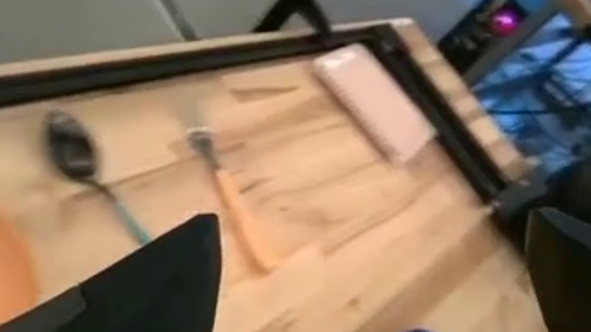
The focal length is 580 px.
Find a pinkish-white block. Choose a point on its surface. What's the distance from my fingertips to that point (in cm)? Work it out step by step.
Where the fingertips would meet: pixel (373, 238), depth ≈ 11.0 cm
Pinkish-white block: pixel (372, 102), depth ≈ 80.8 cm
Forward = object depth - fingertip depth = 80.8 - 11.0 = 69.8 cm
Right of the fingertips ≈ 6.3 cm
Down from the fingertips ≈ -6.7 cm
Distance = √(forward² + right² + down²) = √(69.8² + 6.3² + (-6.7)²) = 70.4 cm
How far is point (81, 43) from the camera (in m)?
1.777
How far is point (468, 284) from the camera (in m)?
0.716
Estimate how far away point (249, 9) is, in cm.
240.8
